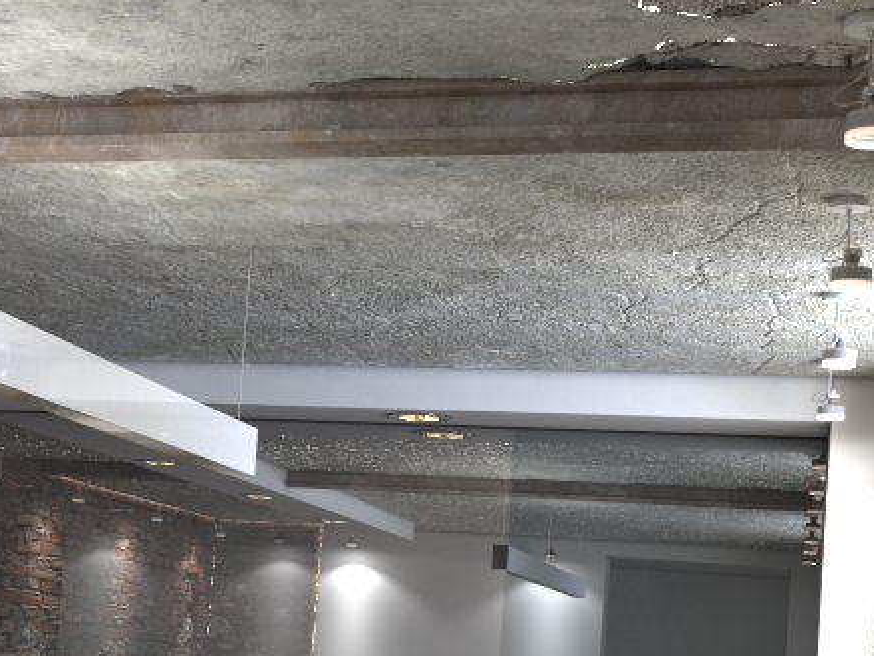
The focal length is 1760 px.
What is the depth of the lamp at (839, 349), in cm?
412.8
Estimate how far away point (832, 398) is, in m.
4.957
